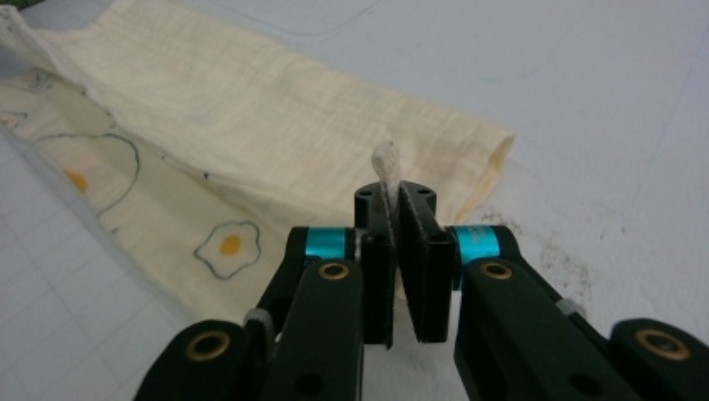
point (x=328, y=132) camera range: 0.20 m
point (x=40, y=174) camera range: 0.19 m
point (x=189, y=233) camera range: 0.16 m
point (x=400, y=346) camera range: 0.13 m
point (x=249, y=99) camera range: 0.22 m
